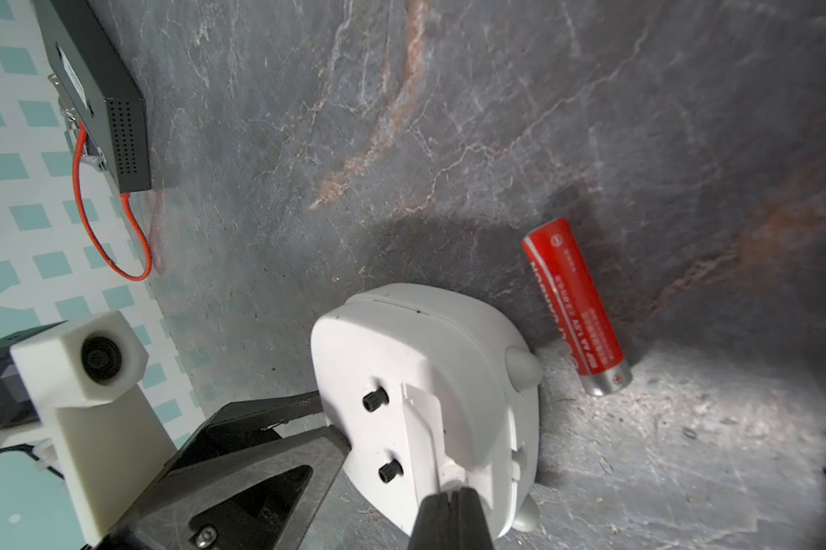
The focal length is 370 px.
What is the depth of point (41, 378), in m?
0.14
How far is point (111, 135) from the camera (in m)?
0.31
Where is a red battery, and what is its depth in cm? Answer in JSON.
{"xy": [560, 267], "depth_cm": 9.9}
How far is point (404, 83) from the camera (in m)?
0.13
